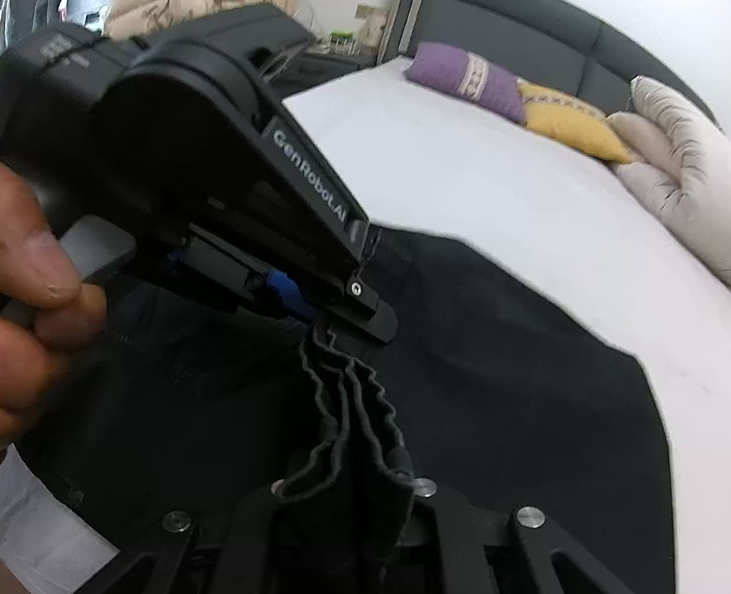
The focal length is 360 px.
**From point column 302, row 263, how far is point column 344, row 308 (m)? Return JSON.**
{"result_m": 0.032}

**Depth reading at point column 302, row 263 (m)? Return JSON.**
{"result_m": 0.116}

**Hey, which is nearer the camera, point column 578, row 114 or point column 105, row 513? Return JSON.**
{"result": "point column 105, row 513"}

**depth from camera for point column 315, row 69
Measure in m. Return JSON.**
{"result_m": 1.475}

**Point column 315, row 69 and point column 395, row 67: distance (m)? Return JSON.**
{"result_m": 0.488}

